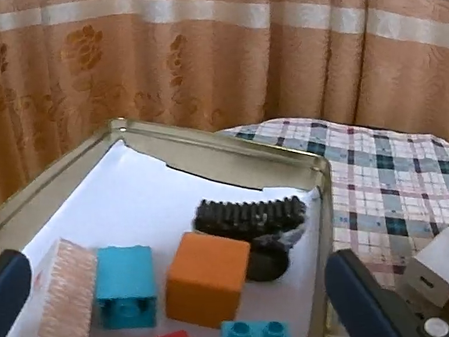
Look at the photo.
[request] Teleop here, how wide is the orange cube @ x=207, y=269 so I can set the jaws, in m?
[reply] It's about 0.039 m across.
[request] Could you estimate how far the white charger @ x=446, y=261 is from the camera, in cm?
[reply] 17.4 cm from the camera.
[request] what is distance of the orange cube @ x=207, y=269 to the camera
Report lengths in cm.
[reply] 18.0 cm.
